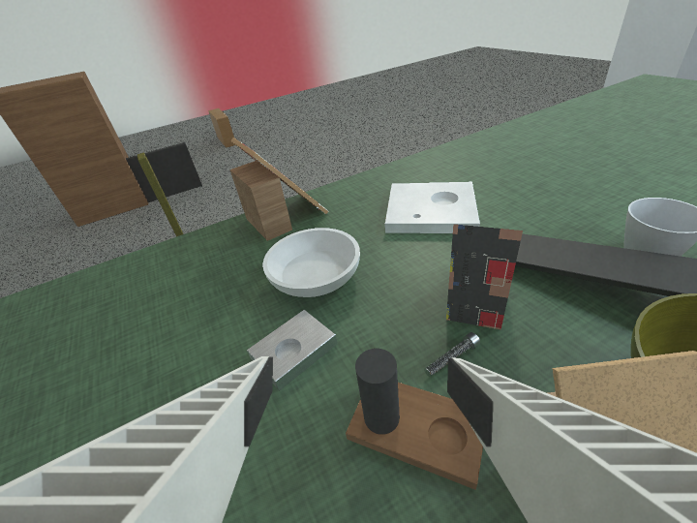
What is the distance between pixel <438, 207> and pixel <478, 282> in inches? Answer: 7.3
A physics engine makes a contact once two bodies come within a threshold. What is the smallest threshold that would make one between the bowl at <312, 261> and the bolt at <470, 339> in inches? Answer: 4.5
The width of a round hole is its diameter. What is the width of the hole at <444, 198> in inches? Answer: 1.4
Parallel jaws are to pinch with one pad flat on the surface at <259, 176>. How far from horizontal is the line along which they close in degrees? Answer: 90
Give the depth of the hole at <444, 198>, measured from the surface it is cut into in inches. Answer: 0.3
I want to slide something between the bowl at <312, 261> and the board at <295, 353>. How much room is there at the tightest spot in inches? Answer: 0.6
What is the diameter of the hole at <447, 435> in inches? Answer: 1.0
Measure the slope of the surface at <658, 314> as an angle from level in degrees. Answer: 78
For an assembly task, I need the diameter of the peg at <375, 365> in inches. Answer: 1.0
